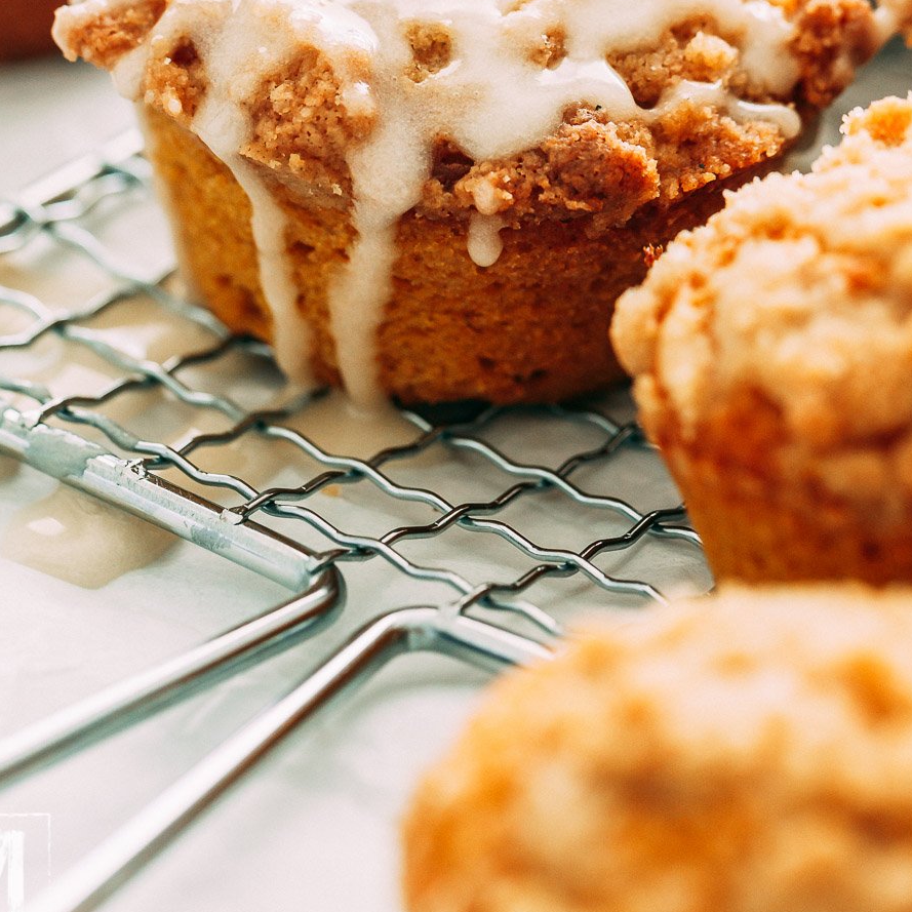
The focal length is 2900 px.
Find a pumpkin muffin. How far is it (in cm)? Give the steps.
Pixel: (450, 49)
Edges: (69, 55), (866, 10)
Apparent size = √((866 - 69)² + (55 - 10)²) = 798 px
Actual size ≈ 7.7 cm
Depth = focal length × actual size / apparent size = 2900 × 7.7 / 798 = 28.0 cm
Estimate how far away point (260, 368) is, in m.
0.296
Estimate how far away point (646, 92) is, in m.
0.275
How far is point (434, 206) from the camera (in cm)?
27.0
